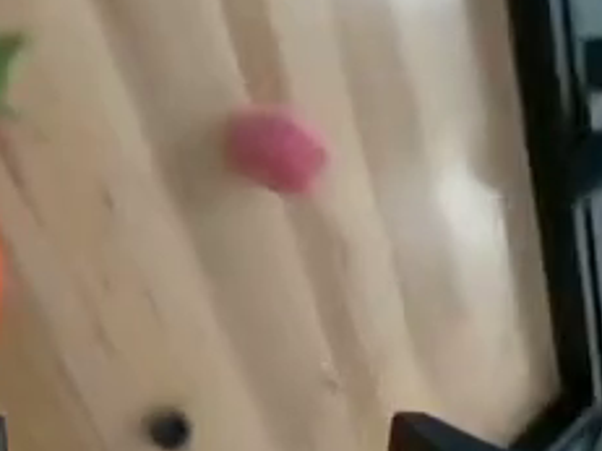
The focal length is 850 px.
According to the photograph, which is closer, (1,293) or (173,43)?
(1,293)

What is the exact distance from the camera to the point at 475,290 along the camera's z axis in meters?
0.419

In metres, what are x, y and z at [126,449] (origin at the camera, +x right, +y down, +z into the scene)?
(-0.062, 0.079, 0.289)

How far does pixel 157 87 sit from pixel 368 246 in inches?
4.93

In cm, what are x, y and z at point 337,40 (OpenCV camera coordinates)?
(1.1, -6.6, 32.3)

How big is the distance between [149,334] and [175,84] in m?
0.084

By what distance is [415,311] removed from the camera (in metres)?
0.391

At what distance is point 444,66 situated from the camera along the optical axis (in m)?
0.369

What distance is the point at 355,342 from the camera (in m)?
0.366

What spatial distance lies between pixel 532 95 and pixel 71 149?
0.786ft

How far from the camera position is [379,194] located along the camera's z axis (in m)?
0.357

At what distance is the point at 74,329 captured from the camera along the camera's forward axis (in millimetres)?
264

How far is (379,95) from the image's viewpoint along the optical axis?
34.5 cm

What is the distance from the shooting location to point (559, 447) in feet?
1.556

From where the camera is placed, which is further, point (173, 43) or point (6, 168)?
point (173, 43)

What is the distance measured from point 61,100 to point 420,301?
20.2cm

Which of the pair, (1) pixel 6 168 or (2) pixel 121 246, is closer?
(1) pixel 6 168
